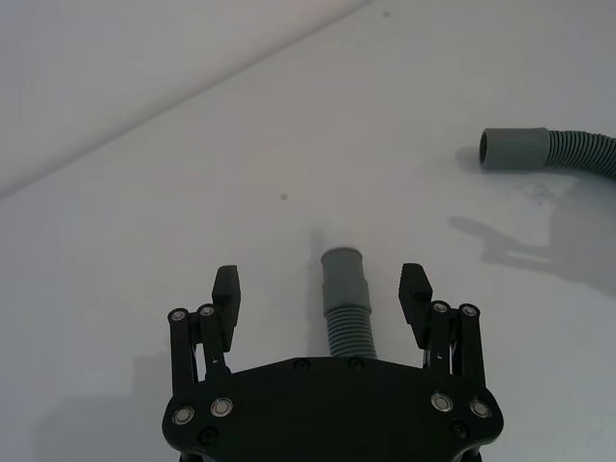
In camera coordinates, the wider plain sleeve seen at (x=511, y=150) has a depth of 27 centimetres.
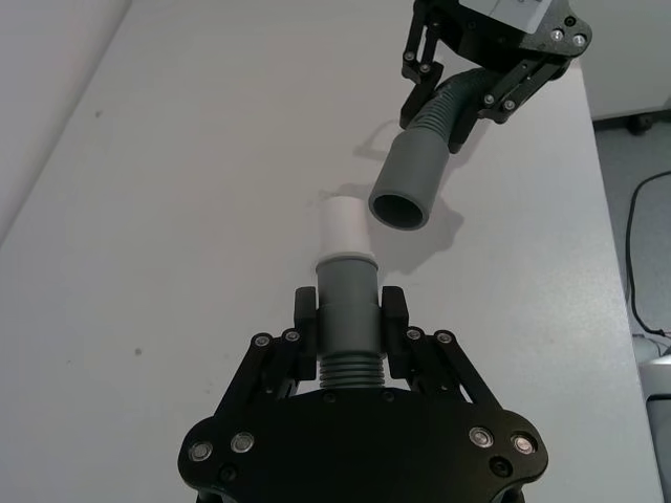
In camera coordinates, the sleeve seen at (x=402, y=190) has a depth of 17 centimetres.
